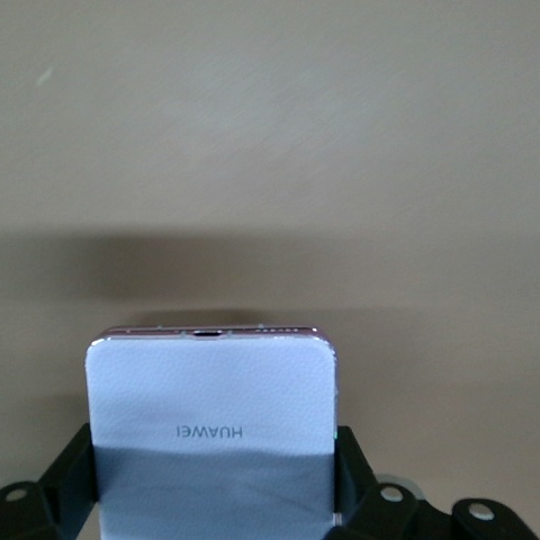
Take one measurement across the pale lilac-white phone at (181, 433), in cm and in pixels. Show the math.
Real span ≈ 7.1 cm
Endpoints: (92, 433), (334, 433)
Apparent span = 334 - 92 = 242 px
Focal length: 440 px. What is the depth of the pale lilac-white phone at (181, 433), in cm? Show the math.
Distance from the camera = focal length · real span / apparent span = 440 · 7.1 / 242 = 12.9 cm
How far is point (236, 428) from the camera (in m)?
0.126
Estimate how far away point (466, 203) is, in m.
0.190
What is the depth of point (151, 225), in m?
0.181
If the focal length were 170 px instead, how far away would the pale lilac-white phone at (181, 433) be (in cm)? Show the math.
Distance from the camera = focal length · real span / apparent span = 170 · 7.1 / 242 = 5.0 cm
